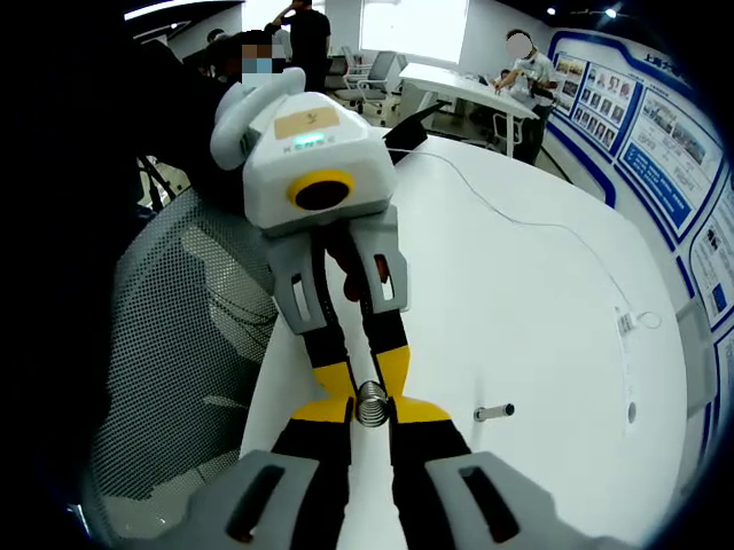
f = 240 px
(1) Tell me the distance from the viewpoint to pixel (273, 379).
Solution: ~22.1 centimeters
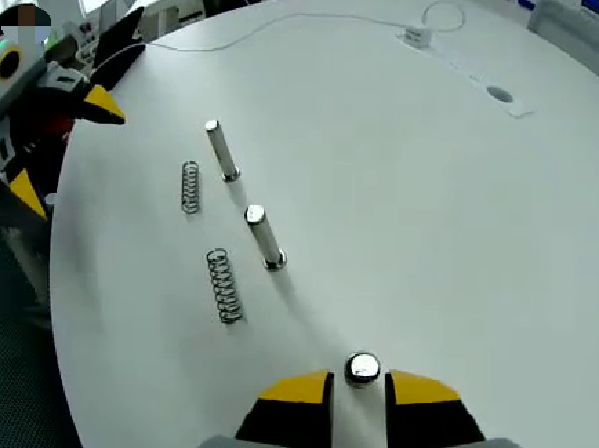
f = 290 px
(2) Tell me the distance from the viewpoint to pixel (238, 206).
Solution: ~23.4 centimeters
